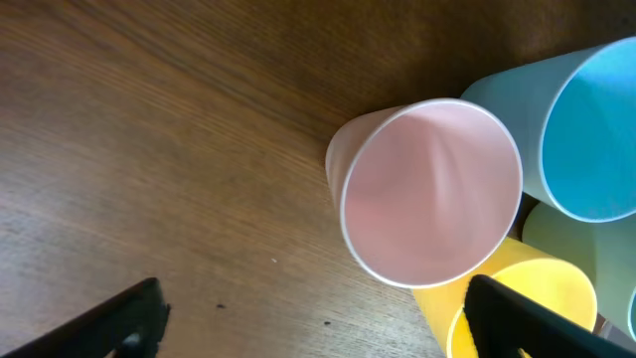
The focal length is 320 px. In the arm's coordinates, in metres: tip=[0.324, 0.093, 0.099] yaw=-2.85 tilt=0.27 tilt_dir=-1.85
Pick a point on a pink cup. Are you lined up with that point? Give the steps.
Pink cup: pixel (424, 163)
Where the gripper would land: (291, 192)
Offset right in the image ~ 0.077 m
Offset up in the image ~ 0.022 m
Image right, in the arm's axes = (cos(yaw), sin(yaw)) = (cos(-2.85), sin(-2.85)) = (-0.958, -0.287)
Image up, in the arm's axes = (-sin(yaw), cos(yaw)) = (0.287, -0.958)
Move = offset right * image right + offset up * image up = 0.077 * (-0.958, -0.287) + 0.022 * (0.287, -0.958) = (-0.067, -0.043) m
Goal = tip + move = (0.324, 0.093) + (-0.067, -0.043) = (0.257, 0.050) m
Distance to move = sqrt((-0.067)**2 + (-0.043)**2) = 0.080 m
Lined up (within 0.02 m)? 0.080 >= 0.02, so no
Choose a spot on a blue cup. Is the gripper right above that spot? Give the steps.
Blue cup: pixel (540, 95)
Where the gripper would land: (291, 192)
Offset right in the image ~ 0.096 m
Offset up in the image ~ 0.059 m
Image right, in the arm's axes = (cos(yaw), sin(yaw)) = (cos(-2.85), sin(-2.85)) = (-0.958, -0.287)
Image up, in the arm's axes = (-sin(yaw), cos(yaw)) = (0.287, -0.958)
Move = offset right * image right + offset up * image up = 0.096 * (-0.958, -0.287) + 0.059 * (0.287, -0.958) = (-0.075, -0.084) m
Goal = tip + move = (0.324, 0.093) + (-0.075, -0.084) = (0.249, 0.009) m
Distance to move = sqrt((-0.075)**2 + (-0.084)**2) = 0.113 m
Lined up (within 0.02 m)? 0.113 >= 0.02, so no
